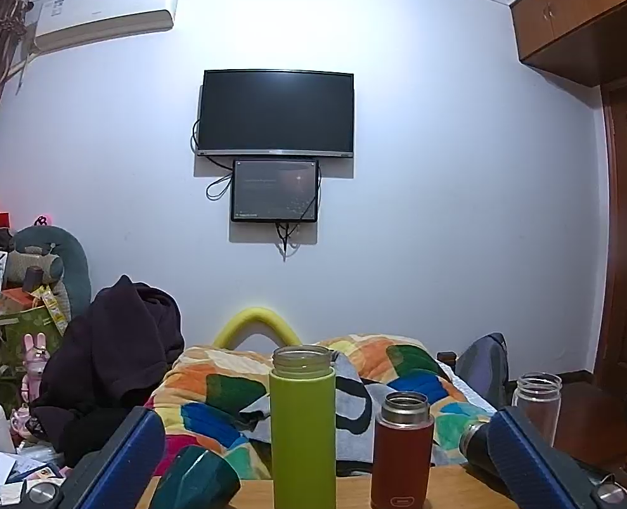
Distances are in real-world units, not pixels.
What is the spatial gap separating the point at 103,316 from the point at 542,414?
1.006m

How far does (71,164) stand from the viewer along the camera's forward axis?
5.646 ft

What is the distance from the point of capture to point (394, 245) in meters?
1.924

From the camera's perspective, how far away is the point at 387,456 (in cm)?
33.7

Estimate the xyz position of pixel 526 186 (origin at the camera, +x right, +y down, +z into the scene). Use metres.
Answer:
(1.219, -0.426, 1.995)

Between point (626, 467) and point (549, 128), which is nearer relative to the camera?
point (626, 467)

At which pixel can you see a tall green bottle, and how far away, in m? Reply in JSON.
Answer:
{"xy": [303, 437], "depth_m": 0.321}

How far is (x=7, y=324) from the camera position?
49.55 inches

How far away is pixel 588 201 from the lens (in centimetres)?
206.1

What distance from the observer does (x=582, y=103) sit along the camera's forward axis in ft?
6.688

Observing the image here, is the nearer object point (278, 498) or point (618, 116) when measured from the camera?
point (278, 498)

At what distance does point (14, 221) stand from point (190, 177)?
1.068 meters

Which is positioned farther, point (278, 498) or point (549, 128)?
point (549, 128)

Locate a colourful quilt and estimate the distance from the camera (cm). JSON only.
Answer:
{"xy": [391, 372], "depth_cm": 99.5}

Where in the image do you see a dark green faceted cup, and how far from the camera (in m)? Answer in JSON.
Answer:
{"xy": [193, 484], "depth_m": 0.299}

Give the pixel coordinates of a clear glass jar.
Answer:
(538, 405)

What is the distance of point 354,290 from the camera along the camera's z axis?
1.914 metres

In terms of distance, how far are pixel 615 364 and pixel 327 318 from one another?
6.185ft

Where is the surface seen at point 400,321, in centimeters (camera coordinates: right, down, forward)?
(44.9, 33.7, 194.6)

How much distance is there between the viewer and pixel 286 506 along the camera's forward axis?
0.321 meters

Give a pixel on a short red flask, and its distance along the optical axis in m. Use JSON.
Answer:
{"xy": [402, 456], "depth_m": 0.332}

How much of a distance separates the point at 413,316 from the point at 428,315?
0.284ft
